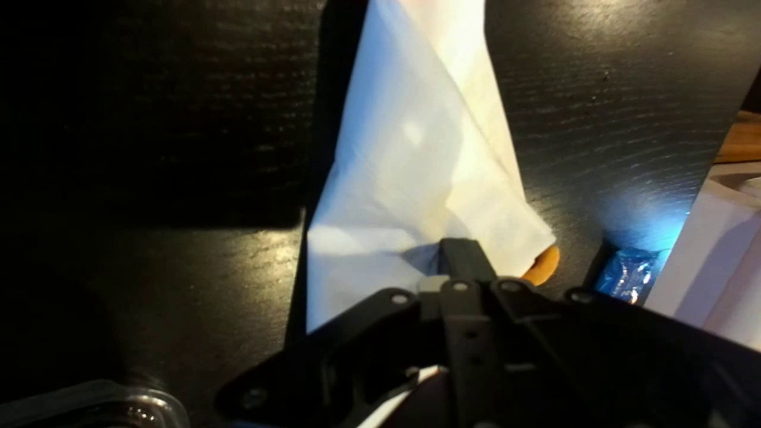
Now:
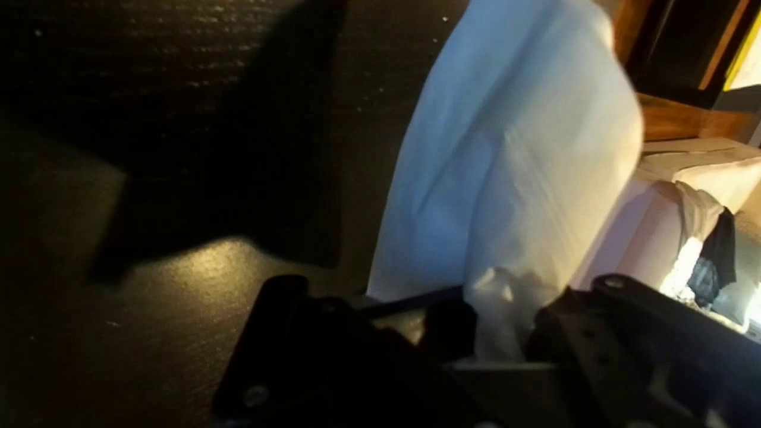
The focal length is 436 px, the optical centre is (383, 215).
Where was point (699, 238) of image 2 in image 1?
out of view
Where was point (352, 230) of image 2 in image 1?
hidden
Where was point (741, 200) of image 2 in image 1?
out of view
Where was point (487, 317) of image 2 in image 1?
on the gripper
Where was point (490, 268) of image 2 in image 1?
moved
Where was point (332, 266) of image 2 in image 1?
hidden
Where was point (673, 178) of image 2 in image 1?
out of view
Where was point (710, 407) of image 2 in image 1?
on the gripper
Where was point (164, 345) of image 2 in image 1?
hidden
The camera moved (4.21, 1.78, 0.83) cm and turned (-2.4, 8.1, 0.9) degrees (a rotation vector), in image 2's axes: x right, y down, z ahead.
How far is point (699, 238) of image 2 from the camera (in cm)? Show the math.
In image 1: out of view, so can't triangulate
Depth by eye: about 147.7 cm
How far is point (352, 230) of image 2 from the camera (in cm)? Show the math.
In image 1: hidden, so can't triangulate
Depth by eye: about 22.7 cm
